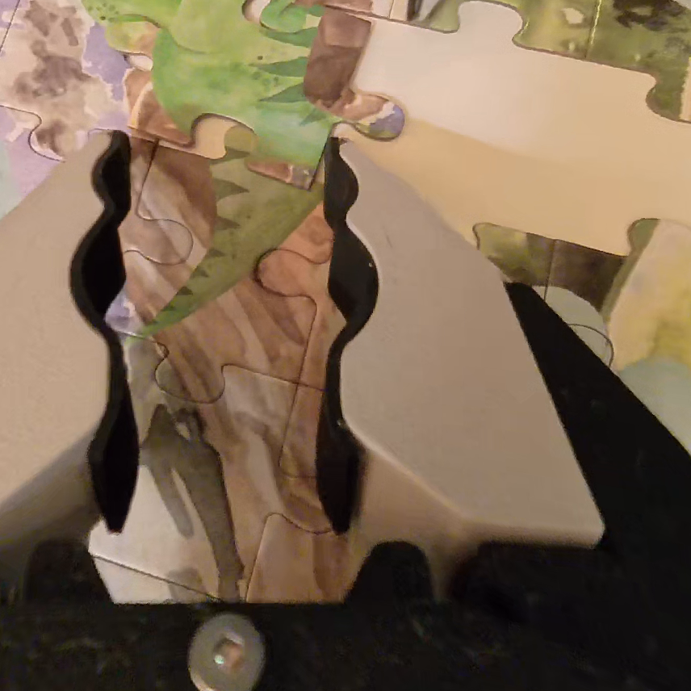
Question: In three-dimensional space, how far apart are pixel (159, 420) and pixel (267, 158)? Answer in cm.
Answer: 6.5 centimeters

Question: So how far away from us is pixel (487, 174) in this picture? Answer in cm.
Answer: 15.3 centimeters

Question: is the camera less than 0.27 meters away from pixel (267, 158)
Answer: yes

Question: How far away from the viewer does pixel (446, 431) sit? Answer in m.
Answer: 0.079 meters

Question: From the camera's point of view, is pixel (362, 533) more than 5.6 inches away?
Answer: no

